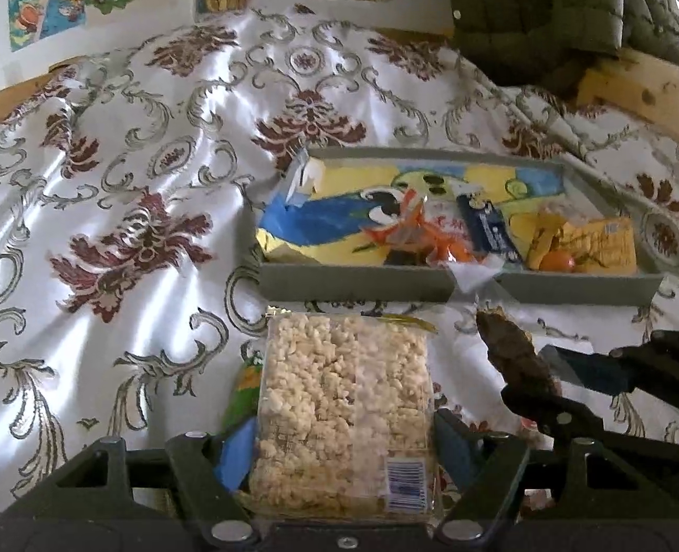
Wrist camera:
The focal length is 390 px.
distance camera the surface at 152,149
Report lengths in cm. About 42.7 centimetres.
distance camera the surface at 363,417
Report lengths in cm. About 14.0 centimetres.
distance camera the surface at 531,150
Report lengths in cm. About 52.4 centimetres.
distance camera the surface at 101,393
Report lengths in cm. About 16.7 centimetres.
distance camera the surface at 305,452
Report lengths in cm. About 12.9 centimetres.
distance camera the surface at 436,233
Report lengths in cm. About 30.1 centimetres.
